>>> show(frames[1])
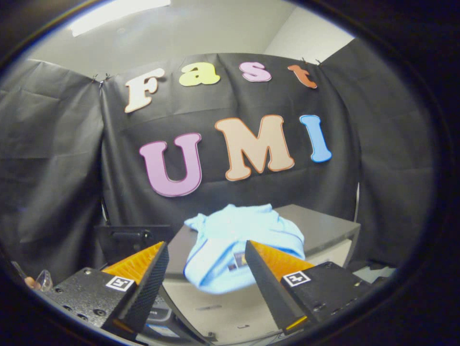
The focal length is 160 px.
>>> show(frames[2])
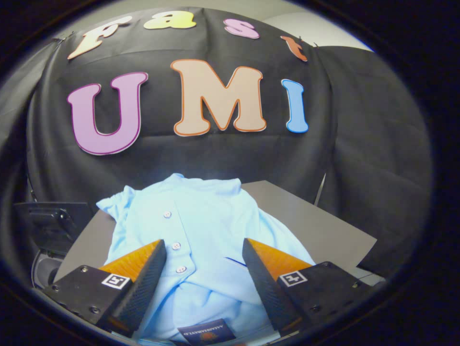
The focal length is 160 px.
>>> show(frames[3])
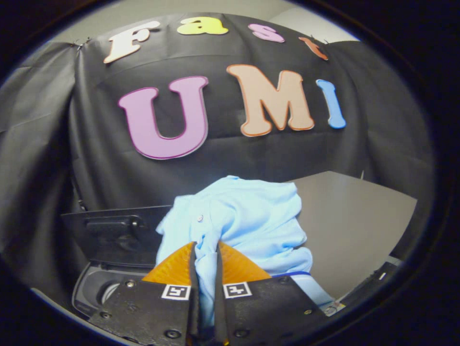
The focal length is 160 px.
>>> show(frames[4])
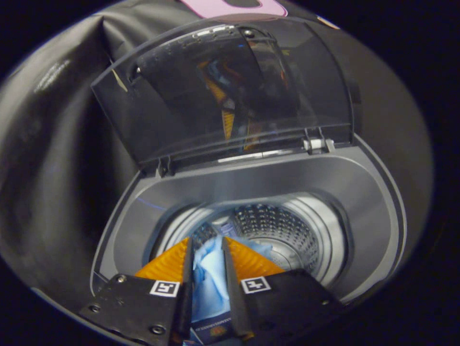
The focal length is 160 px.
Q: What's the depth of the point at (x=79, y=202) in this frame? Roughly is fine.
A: Its depth is about 21 cm.
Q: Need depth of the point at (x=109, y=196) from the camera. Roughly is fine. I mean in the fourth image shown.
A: The depth is 29 cm.
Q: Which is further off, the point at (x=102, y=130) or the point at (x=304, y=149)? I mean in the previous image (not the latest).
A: The point at (x=304, y=149) lies farther out.
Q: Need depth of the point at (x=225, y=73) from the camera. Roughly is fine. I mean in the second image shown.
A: Around 43 cm.
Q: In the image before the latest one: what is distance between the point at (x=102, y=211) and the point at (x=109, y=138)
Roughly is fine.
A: About 30 cm, straight-line.
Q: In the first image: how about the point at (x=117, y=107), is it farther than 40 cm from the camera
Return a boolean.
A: true
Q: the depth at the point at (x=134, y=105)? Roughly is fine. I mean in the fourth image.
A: Somewhere near 27 cm.
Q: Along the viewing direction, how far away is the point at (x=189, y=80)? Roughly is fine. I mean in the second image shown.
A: The camera is 40 cm from the point at (x=189, y=80).
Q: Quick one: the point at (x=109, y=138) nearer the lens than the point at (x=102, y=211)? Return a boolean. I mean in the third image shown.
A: false
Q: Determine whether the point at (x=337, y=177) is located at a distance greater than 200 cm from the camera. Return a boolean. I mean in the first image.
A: false
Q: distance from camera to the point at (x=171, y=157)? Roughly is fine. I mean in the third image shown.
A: 46 cm, roughly.
